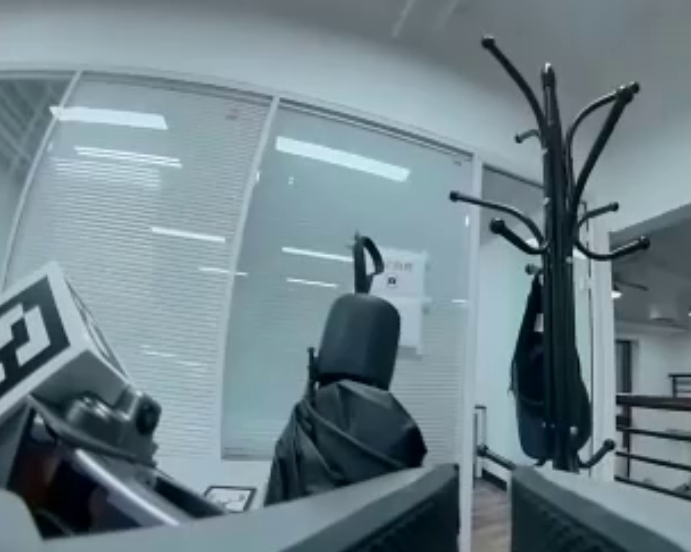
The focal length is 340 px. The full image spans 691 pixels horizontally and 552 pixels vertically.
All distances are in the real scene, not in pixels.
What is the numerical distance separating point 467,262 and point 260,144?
1165mm

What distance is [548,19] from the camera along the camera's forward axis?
1717mm

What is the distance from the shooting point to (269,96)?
171.6 cm

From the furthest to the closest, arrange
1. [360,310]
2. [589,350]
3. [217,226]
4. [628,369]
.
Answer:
[628,369] → [589,350] → [217,226] → [360,310]

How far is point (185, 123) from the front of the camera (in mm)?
1636

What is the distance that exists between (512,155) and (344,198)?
108.5 centimetres

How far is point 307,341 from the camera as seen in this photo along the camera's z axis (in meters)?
1.500

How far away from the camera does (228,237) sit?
1554 millimetres

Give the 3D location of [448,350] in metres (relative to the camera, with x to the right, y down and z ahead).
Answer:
(0.489, 0.371, 1.601)

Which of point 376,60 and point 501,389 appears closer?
point 376,60

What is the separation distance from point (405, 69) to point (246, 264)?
4.611ft

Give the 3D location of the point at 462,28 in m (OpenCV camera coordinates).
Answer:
(0.647, -1.700, 1.969)

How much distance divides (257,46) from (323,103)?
0.517 meters

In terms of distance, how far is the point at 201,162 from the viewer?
160.8 cm

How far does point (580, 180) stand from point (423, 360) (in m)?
1.317

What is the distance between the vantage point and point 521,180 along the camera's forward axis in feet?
6.175

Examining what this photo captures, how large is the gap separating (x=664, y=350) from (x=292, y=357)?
19.885ft

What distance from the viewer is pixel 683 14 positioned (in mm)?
1173

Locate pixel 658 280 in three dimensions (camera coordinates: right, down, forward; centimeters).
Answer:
(443.7, 0.4, 354.3)

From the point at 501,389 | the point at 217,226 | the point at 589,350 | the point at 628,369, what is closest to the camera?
the point at 217,226

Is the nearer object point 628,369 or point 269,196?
point 269,196

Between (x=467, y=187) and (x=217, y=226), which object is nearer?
(x=217, y=226)

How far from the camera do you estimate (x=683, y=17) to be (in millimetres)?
1202
